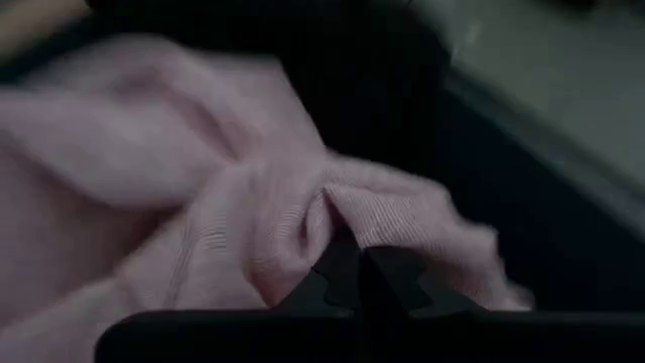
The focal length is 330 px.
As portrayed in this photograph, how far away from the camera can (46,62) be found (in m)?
0.204

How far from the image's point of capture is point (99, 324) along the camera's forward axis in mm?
141

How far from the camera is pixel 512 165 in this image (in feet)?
0.627

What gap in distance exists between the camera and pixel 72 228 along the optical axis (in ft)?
0.581

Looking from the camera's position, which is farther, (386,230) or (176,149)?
(176,149)

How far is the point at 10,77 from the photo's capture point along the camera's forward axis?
0.197m

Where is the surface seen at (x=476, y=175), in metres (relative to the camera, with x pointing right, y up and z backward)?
(0.099, 0.005, -0.214)

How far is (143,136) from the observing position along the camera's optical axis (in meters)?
0.160

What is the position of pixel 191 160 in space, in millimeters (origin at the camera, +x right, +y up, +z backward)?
(-66, 11, -161)

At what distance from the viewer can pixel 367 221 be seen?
9.5 cm

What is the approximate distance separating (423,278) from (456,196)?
0.183 metres

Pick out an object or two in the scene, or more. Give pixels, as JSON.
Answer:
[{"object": "pink garment", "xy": [306, 218]}]

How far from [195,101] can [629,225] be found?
9.05 inches

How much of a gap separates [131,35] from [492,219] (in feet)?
0.903

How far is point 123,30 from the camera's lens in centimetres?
21.7

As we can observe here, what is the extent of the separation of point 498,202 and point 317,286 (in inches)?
7.31

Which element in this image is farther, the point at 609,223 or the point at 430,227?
the point at 609,223

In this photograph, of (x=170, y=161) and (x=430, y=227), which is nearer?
(x=430, y=227)
